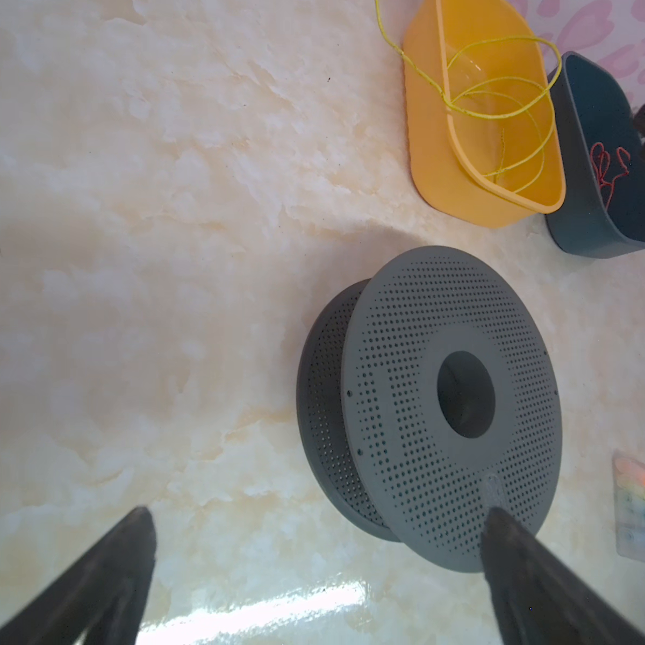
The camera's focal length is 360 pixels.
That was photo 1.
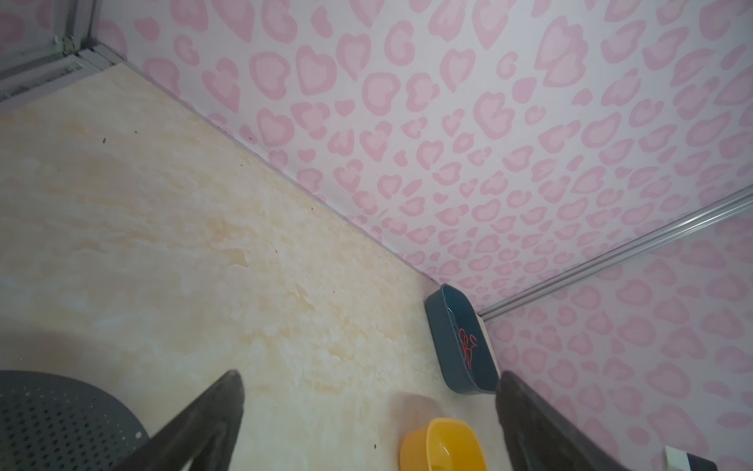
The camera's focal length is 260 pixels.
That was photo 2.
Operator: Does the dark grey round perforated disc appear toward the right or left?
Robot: left
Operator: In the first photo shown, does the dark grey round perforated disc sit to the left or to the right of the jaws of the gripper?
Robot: right
